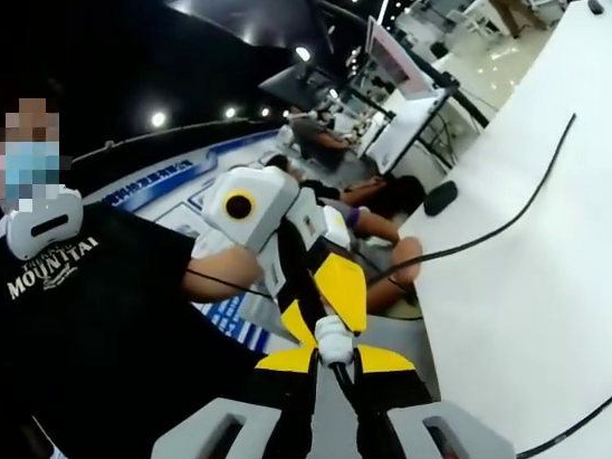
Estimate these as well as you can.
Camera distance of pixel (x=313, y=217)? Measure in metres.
approx. 0.18 metres

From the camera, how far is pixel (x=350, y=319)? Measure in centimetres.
approx. 12 centimetres

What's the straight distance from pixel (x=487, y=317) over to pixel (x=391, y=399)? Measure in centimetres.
approx. 26 centimetres

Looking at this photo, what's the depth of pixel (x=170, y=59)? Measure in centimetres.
approx. 163 centimetres

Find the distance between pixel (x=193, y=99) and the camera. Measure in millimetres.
approx. 2326 millimetres

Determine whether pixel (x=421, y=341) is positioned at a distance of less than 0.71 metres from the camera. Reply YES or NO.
YES

